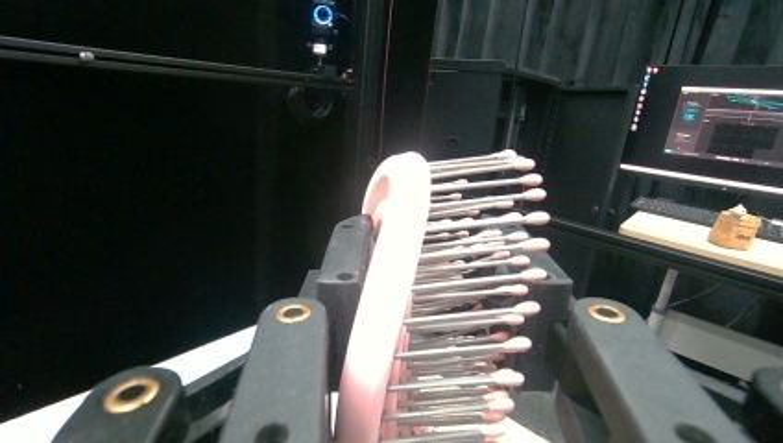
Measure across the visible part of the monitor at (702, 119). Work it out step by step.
Actual span ≈ 36.2 cm
Edges: (701, 185), (704, 65)
Apparent span = √((704 - 701)² + (185 - 65)²) = 120 px
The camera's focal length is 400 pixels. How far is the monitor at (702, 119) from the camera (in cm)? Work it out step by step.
Depth = focal length · actual span / apparent span = 400 · 36.2 / 120 = 120.7 cm
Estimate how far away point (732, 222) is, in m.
0.94
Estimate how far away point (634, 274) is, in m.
1.63
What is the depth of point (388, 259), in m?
0.08
